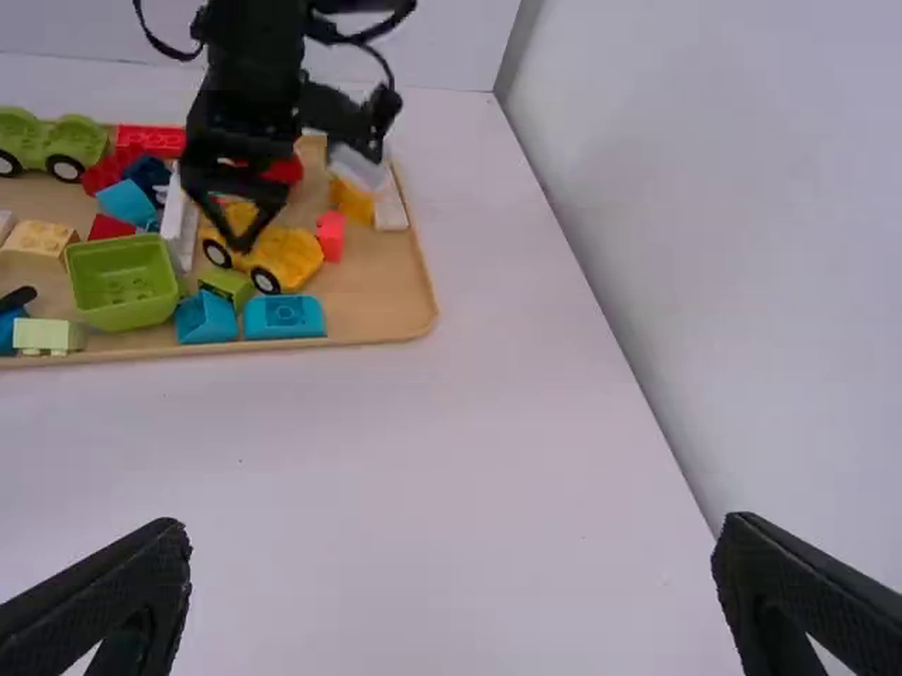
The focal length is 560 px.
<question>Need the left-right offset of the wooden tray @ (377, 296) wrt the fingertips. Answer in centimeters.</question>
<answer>left by 7.0 centimetres</answer>
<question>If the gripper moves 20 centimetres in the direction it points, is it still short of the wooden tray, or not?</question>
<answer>yes</answer>
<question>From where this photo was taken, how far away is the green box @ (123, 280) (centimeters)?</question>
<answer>approx. 41.7 centimetres</answer>
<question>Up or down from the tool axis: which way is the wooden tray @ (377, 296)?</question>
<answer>down</answer>
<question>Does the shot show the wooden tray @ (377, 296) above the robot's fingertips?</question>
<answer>yes</answer>
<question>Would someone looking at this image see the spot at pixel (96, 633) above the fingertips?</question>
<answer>no</answer>
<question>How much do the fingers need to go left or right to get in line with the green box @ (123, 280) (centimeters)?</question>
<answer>left by 25.3 centimetres</answer>
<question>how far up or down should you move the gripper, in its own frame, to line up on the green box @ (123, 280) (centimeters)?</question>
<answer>down by 6.6 centimetres</answer>
